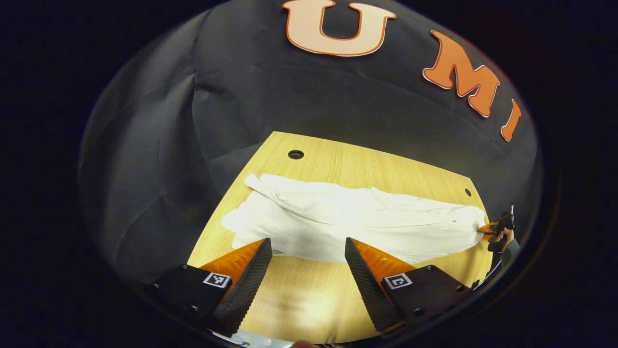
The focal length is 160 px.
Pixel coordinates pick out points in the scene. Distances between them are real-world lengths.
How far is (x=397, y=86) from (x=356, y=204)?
423 millimetres

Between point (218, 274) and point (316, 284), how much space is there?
0.646ft

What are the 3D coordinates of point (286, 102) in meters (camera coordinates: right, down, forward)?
(-0.081, -0.295, 0.475)

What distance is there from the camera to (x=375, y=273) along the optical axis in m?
0.076

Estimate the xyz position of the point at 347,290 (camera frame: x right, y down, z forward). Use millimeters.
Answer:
(65, 216, 187)

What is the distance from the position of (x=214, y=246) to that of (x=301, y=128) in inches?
19.79

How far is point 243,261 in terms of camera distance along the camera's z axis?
0.305ft

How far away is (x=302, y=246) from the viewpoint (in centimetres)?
24.7

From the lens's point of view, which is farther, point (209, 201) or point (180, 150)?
point (209, 201)

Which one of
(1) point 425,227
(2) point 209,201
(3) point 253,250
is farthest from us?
(2) point 209,201

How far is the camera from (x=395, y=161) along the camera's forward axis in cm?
50.7

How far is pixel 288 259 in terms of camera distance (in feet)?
0.745

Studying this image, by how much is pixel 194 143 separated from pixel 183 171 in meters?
0.136

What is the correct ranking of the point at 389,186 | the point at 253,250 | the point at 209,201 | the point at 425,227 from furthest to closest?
1. the point at 209,201
2. the point at 389,186
3. the point at 425,227
4. the point at 253,250

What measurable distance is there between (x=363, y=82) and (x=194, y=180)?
75.9cm

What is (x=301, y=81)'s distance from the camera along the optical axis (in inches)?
15.92

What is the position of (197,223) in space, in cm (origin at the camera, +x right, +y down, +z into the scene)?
(-53.6, 25.2, 56.6)

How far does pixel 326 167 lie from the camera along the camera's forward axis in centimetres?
42.9

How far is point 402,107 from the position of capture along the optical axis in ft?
1.297

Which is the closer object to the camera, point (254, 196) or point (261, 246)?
point (261, 246)

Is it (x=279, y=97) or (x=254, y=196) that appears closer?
(x=254, y=196)

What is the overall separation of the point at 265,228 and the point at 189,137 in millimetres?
509

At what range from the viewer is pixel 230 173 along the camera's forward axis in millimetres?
641
